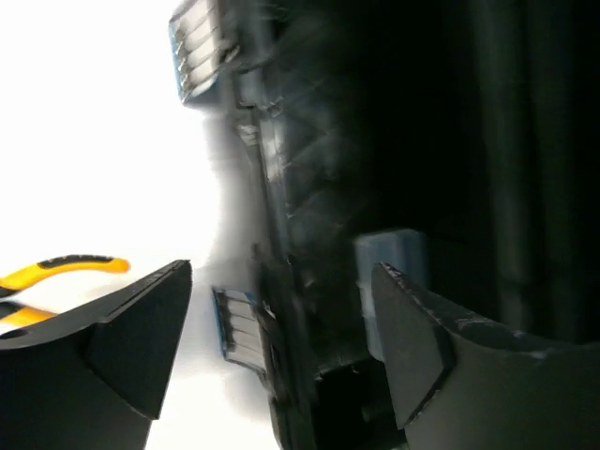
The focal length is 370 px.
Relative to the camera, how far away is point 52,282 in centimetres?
27.5

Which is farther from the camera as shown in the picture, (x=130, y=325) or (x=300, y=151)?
(x=300, y=151)

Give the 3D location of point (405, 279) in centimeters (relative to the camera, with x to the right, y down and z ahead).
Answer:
(3.6, 1.7, 11.9)

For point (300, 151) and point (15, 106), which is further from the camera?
point (300, 151)

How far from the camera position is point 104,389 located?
8.4 centimetres

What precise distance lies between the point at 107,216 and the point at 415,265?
282 mm

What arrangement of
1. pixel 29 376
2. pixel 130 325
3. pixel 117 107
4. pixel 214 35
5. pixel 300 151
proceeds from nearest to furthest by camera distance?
pixel 29 376 < pixel 130 325 < pixel 214 35 < pixel 117 107 < pixel 300 151

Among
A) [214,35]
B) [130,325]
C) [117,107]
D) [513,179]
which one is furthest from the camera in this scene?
[117,107]

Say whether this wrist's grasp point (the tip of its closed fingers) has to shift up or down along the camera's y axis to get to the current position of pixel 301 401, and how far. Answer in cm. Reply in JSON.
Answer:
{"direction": "down", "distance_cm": 9.6}

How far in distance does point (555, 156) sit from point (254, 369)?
0.901 feet

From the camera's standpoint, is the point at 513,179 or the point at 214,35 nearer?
the point at 214,35

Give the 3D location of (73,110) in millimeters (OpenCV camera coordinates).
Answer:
(-166, -89, 275)

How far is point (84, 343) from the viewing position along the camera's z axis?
7.6cm

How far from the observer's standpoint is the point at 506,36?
24.1 centimetres

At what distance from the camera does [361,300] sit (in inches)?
14.57

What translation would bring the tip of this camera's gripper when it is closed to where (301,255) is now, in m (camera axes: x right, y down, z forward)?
(0.013, 0.008, 0.196)

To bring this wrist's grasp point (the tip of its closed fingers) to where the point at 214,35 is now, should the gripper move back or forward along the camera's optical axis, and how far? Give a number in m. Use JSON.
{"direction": "forward", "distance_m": 0.081}

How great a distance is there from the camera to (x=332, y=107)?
351mm

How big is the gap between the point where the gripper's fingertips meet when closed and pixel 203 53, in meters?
0.176

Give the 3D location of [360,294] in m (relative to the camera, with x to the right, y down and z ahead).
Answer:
(0.068, 0.066, 0.369)

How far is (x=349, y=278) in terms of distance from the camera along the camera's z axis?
0.363m

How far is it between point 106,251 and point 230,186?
11.2 cm

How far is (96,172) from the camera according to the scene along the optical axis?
0.283 metres

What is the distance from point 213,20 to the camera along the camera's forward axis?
0.751 ft

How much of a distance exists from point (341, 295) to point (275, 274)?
0.491ft

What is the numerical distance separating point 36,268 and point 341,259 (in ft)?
0.825

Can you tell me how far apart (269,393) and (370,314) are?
15.7 cm
